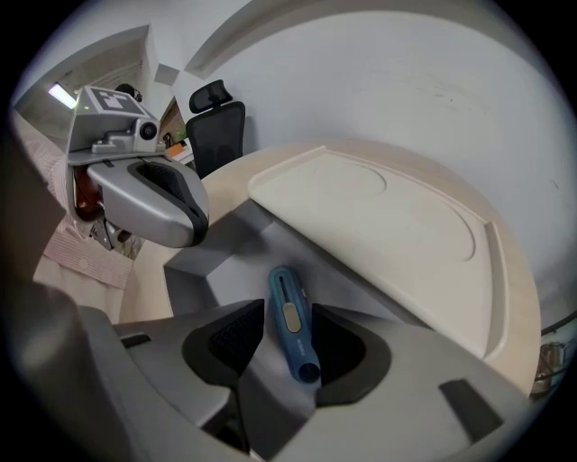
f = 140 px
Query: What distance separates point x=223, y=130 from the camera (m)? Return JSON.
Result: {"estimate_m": 0.676}
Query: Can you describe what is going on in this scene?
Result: A gripper is reaching into a grey box on a light wooden table, with a blue handheld tool between its jaws. A cream tray sits beside the box, and another gripper device is visible on the left. A black chair stands in the background against pale walls.
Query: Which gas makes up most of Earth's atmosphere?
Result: Nitrogen
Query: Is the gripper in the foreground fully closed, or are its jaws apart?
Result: Its jaws are apart, with a blue tool between them.
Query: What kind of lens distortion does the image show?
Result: Wide-angle fisheye distortion with dark corners
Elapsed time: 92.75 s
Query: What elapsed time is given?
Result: 92.75 s
